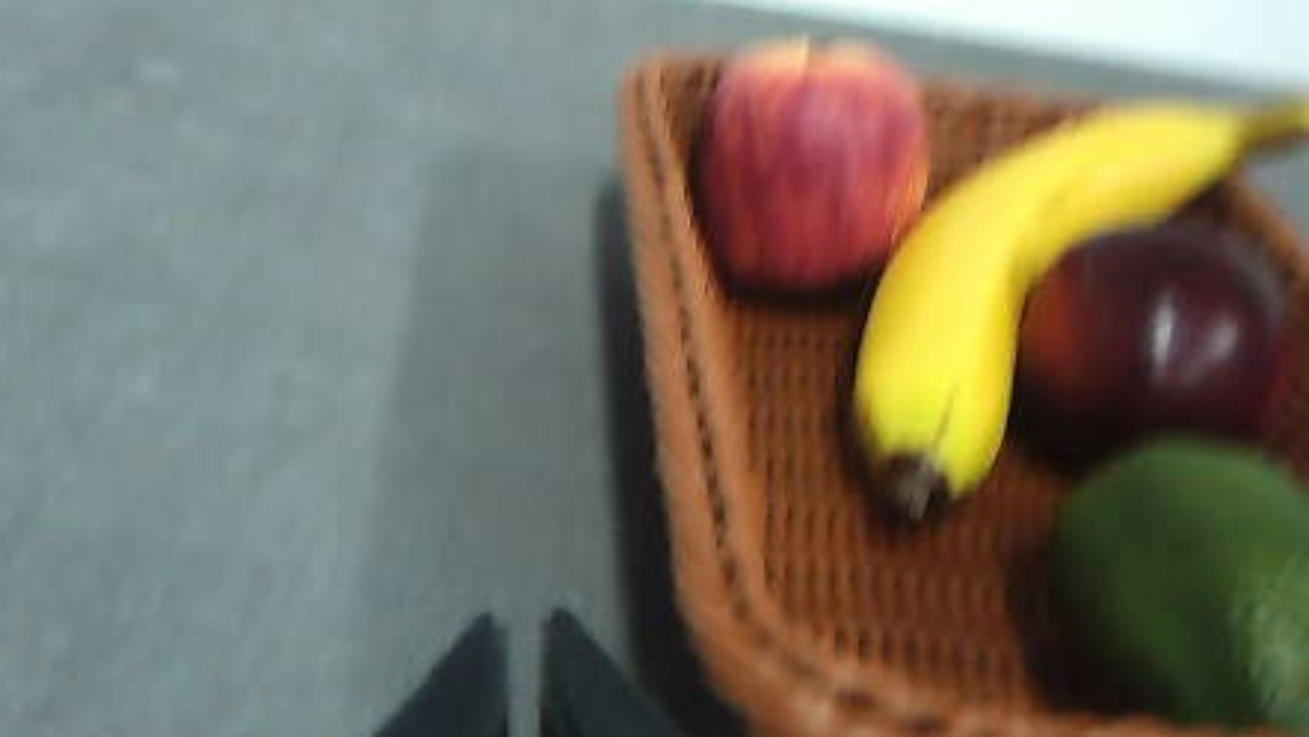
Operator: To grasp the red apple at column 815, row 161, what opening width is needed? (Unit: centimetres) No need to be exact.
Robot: 7 cm
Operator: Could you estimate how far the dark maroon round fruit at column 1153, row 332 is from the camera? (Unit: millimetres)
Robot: 332 mm
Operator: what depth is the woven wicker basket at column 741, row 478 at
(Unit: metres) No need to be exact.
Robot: 0.26 m
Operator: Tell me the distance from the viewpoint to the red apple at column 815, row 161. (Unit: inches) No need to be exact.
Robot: 15 in
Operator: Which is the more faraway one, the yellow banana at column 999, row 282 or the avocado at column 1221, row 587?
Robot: the yellow banana
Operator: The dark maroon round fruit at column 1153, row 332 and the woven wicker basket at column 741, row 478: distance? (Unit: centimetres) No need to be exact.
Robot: 14 cm
